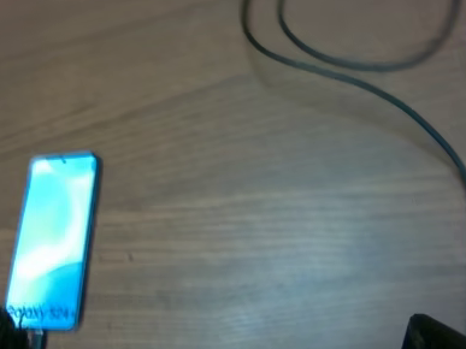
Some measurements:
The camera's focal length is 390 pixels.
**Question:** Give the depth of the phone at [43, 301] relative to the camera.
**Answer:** 13.1 inches

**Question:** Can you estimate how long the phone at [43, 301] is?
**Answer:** 6.3 inches

